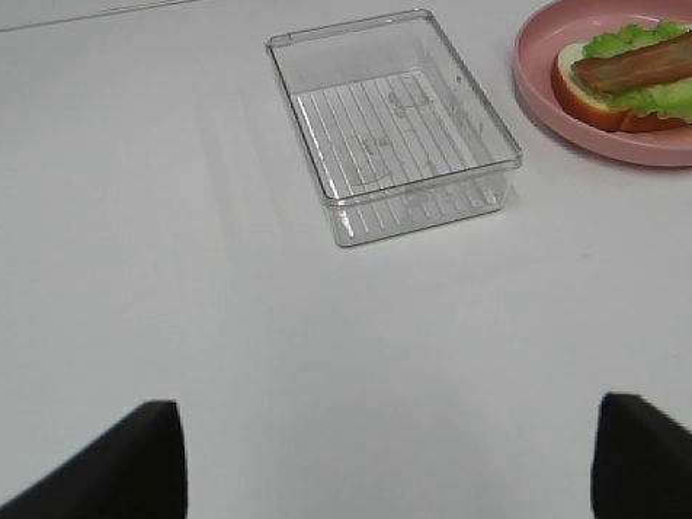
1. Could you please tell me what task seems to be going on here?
Possibly assembling a sandwich
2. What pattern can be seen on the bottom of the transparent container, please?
Parallel ridges or lines
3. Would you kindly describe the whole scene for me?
A clear, empty rectangular container sits on a plain white surface. At the upper right, partly out of view, a pink plate holds bread topped with green lettuce and a brown strip that looks like bacon. Two dark gripper tips show at the lower corners.
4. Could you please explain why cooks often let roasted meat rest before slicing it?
Resting helps the meat keep more of its juices when it is cut.
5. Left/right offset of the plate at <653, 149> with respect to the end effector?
right: 7.5 in
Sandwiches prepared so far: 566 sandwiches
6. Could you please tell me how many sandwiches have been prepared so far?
566 sandwiches
